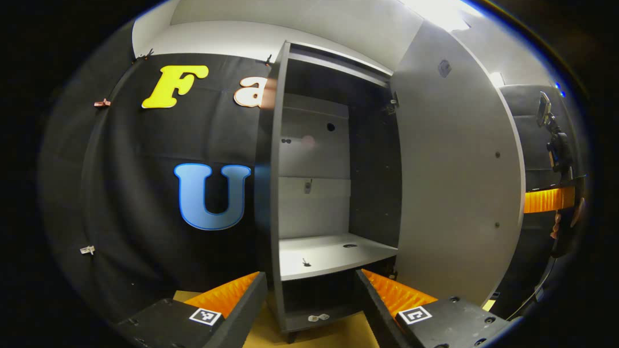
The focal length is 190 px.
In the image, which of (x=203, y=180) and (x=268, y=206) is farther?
(x=203, y=180)

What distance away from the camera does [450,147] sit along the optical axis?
0.323m

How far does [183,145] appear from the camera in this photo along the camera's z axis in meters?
0.603

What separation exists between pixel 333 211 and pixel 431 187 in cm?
37.3

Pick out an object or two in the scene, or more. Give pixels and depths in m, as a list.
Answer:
- cabinet [333, 207]: 0.657 m

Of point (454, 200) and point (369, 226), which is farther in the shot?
point (369, 226)

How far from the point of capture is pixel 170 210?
54.5cm

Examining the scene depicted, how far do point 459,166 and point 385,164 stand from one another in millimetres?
239

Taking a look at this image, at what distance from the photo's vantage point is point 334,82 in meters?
0.529

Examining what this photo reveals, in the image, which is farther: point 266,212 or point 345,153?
point 345,153

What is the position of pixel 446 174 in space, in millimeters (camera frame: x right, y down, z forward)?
(310, -7, 334)

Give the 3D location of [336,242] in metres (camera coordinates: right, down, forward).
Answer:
(0.087, 0.248, 0.543)

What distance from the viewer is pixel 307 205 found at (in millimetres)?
623

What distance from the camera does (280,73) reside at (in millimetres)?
336

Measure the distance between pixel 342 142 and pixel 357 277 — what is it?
62.1cm

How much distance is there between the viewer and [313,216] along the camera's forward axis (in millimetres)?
628

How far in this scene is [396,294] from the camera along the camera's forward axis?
0.285 feet

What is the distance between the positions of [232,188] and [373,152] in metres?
0.544
